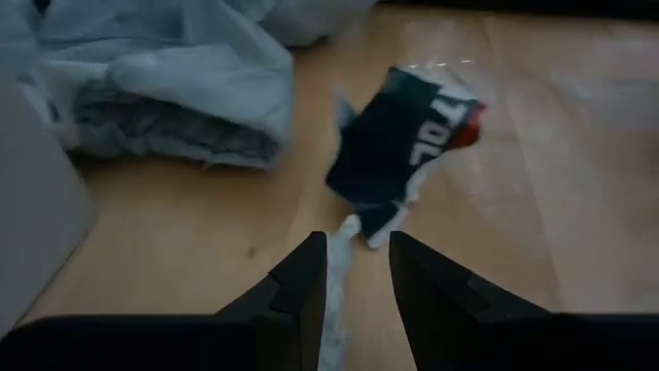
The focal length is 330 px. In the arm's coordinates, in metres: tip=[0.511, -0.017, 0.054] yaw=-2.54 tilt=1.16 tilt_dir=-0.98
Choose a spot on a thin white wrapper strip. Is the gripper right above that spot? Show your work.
Thin white wrapper strip: pixel (338, 294)
Spot straight below the gripper: (353, 315)
Error right in the image ≈ -0.007 m
Error up in the image ≈ 0.004 m
Image right, in the arm's axes = (cos(yaw), sin(yaw)) = (cos(-2.54), sin(-2.54)) = (-0.824, -0.566)
Image up, in the arm's axes = (-sin(yaw), cos(yaw)) = (0.566, -0.824)
Move = error right × image right + error up × image up = -0.007 × (-0.824, -0.566) + 0.004 × (0.566, -0.824) = (0.008, 0.001) m
Goal = tip + move = (0.511, -0.017) + (0.008, 0.001) = (0.519, -0.016) m
Length of the move = √(0.008² + 0.001²) = 0.008 m
Lined up (within 0.02 m)? 0.008 < 0.02, so yes
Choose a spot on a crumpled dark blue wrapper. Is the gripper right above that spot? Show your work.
Crumpled dark blue wrapper: pixel (401, 144)
Spot straight below the gripper: (353, 315)
Error right in the image ≈ 0.026 m
Error up in the image ≈ 0.075 m
Image right, in the arm's axes = (cos(yaw), sin(yaw)) = (cos(-2.54), sin(-2.54)) = (-0.824, -0.566)
Image up, in the arm's axes = (-sin(yaw), cos(yaw)) = (0.566, -0.824)
Move = error right × image right + error up × image up = 0.026 × (-0.824, -0.566) + 0.075 × (0.566, -0.824) = (0.021, -0.077) m
Goal = tip + move = (0.511, -0.017) + (0.021, -0.077) = (0.532, -0.094) m
Length of the move = √(0.021² + (-0.077)²) = 0.080 m
Lined up (within 0.02 m)? 0.080 ≥ 0.02, so no
